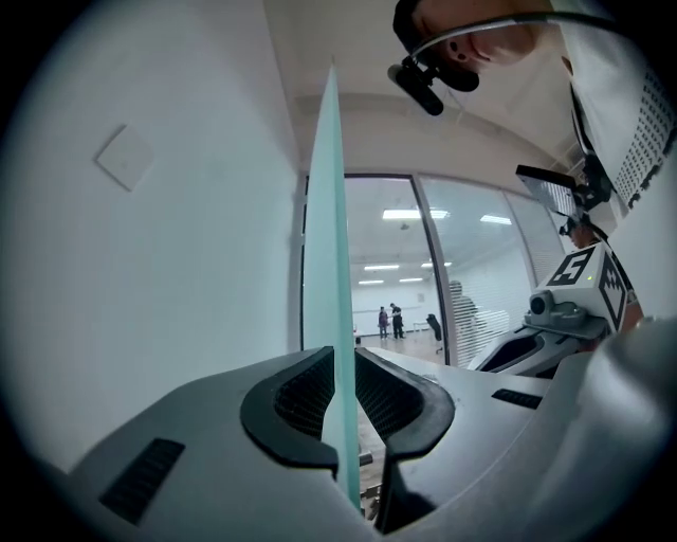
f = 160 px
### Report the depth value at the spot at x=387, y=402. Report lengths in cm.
6.2 cm

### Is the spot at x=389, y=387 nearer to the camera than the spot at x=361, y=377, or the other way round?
the spot at x=389, y=387

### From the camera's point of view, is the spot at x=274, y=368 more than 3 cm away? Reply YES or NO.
YES

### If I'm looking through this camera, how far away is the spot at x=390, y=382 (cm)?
6.3 cm

